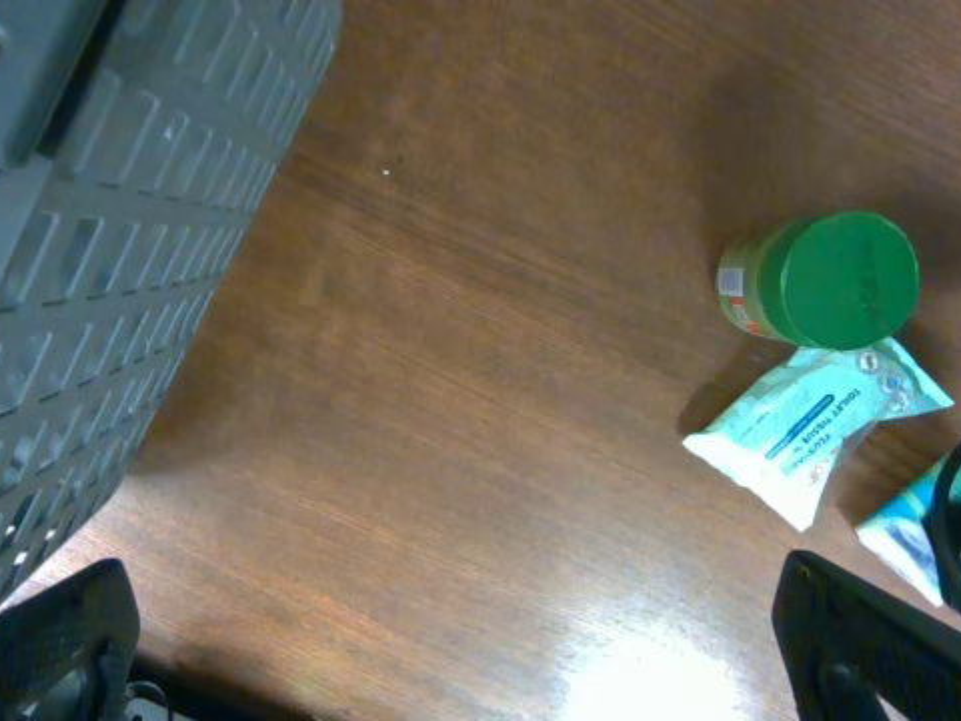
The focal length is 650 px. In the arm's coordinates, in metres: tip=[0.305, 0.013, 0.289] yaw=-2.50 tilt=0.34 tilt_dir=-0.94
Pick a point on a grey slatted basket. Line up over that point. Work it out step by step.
Grey slatted basket: pixel (39, 261)
Spot straight below the gripper: (459, 362)
Gap right in the picture ≈ -0.109 m
Gap up in the picture ≈ 0.051 m
Picture right, in the arm's axes = (cos(yaw), sin(yaw)) = (cos(-2.50), sin(-2.50)) = (-0.801, -0.598)
Picture up, in the arm's axes = (-sin(yaw), cos(yaw)) = (0.598, -0.801)
Move = gap right × picture right + gap up × picture up = -0.109 × (-0.801, -0.598) + 0.051 × (0.598, -0.801) = (0.118, 0.024) m
New position = tip + move = (0.305, 0.013) + (0.118, 0.024) = (0.423, 0.037) m
Length of the move = √(0.118² + 0.024²) = 0.120 m
Lined up already (within 0.02 m)? 0.120 ≥ 0.02, so no
